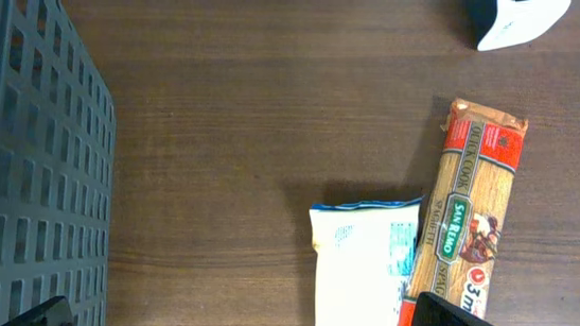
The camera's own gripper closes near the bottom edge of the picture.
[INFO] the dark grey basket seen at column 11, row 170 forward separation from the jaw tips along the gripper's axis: 4.4 inches
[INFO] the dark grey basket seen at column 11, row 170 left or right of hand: left
